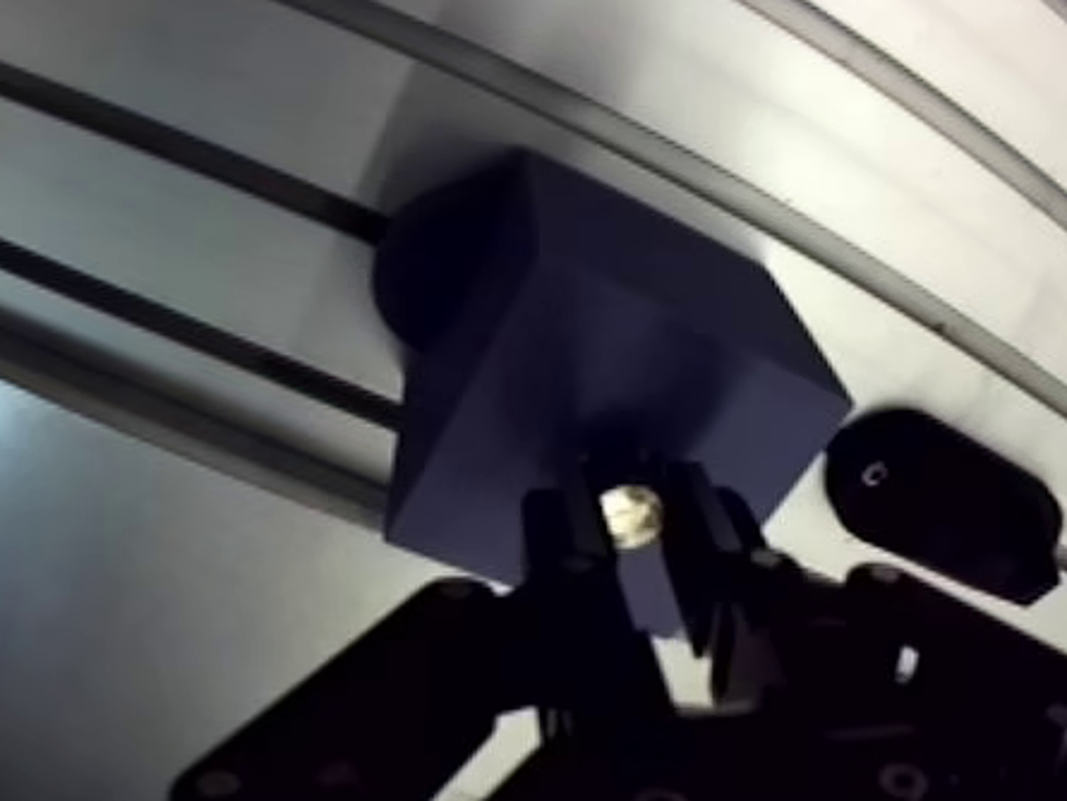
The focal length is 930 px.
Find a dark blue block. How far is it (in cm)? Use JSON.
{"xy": [605, 336], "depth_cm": 17.2}
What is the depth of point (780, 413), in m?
0.180
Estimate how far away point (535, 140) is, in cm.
22.3
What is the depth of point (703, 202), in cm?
23.0
